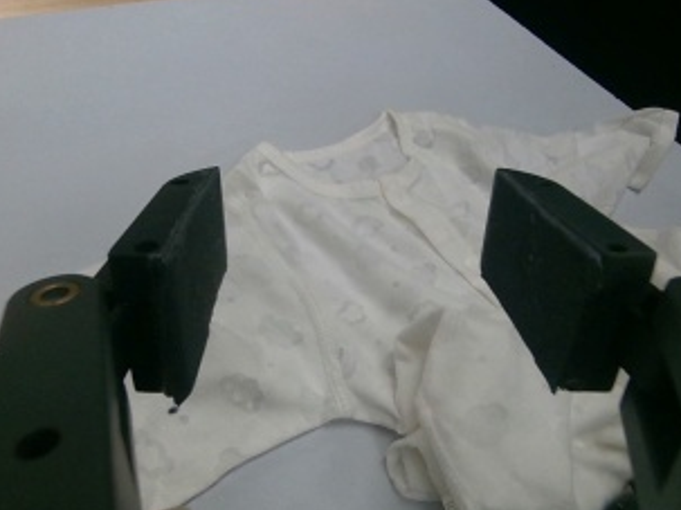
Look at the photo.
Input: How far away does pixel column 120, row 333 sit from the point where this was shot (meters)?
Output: 0.077
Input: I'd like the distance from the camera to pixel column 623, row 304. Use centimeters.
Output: 8.2
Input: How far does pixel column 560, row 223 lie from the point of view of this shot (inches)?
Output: 3.5
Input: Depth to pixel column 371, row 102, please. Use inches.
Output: 14.3
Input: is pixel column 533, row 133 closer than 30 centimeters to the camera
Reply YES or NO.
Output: NO
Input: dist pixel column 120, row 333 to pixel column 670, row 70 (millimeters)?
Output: 692
